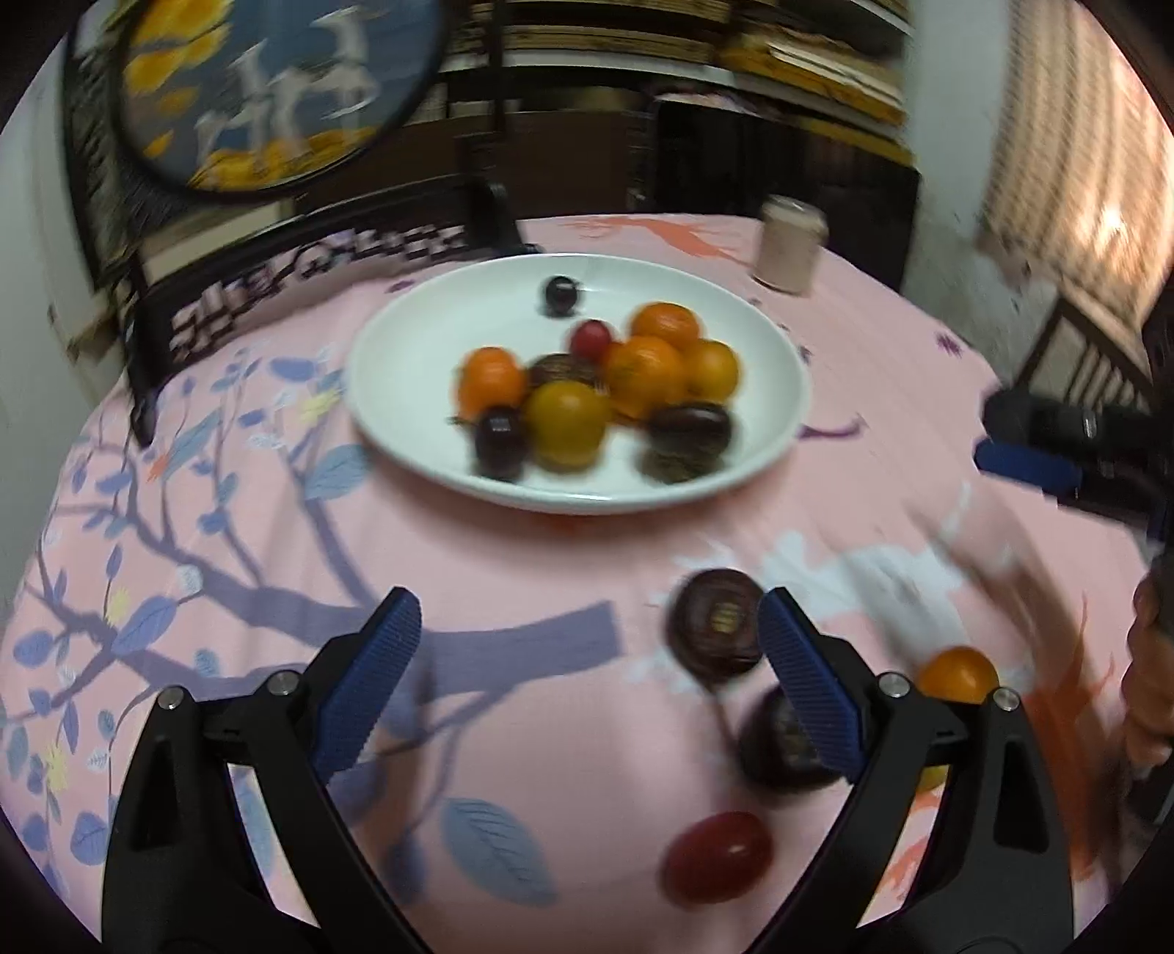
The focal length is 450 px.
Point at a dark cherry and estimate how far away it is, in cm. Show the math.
Location: (499, 435)
Edges: (474, 443), (528, 443)
Size in the image = 528 − 474 = 54 px
Physical size ≈ 2.2 cm
Distance from the camera = focal length × physical size / size in the image = 450 × 2.2 / 54 = 18.3 cm
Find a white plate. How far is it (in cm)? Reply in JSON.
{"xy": [409, 352], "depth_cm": 25.3}
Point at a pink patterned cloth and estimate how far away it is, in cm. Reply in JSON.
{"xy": [527, 776], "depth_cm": 11.6}
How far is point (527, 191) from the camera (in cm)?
93.6
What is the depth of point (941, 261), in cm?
107.1
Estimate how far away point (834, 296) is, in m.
0.397
